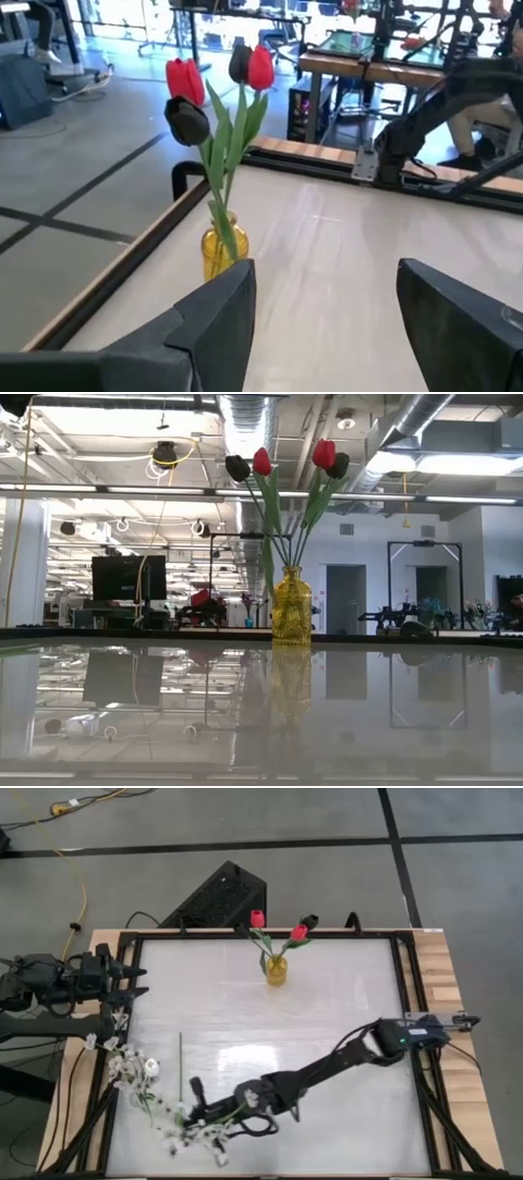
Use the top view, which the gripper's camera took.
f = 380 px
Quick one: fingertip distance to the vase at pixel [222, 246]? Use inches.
15.6 inches
